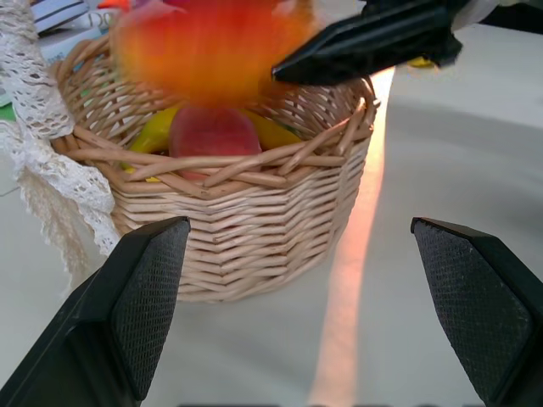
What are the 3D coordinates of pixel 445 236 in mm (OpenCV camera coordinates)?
(44, 8, 84)

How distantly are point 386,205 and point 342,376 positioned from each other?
14.1 cm

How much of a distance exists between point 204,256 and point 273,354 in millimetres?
66

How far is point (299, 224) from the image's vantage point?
17.8 cm

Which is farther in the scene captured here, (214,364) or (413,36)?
(214,364)

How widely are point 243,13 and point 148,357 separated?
0.140 meters

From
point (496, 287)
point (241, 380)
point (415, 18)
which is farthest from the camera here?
point (241, 380)

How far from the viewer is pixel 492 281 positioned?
6.6cm

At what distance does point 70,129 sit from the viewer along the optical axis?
14.8 cm

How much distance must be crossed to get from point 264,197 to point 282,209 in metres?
0.011

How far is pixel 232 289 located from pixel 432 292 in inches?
4.96

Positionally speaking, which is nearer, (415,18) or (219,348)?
(415,18)

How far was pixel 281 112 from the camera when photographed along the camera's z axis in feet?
0.973

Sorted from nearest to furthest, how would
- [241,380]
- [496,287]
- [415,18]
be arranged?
1. [496,287]
2. [415,18]
3. [241,380]

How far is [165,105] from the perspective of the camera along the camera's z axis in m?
0.291

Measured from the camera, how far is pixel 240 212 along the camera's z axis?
6.15 inches

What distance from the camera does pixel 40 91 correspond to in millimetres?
133

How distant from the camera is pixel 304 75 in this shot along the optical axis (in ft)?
0.468

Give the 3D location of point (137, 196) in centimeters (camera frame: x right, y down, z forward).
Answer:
(-5.7, -0.4, 14.3)

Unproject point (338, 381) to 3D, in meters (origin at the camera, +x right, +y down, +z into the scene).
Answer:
(0.034, 0.091, 0.172)

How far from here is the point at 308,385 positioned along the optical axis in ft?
0.559

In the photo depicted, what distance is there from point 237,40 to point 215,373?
0.536 feet
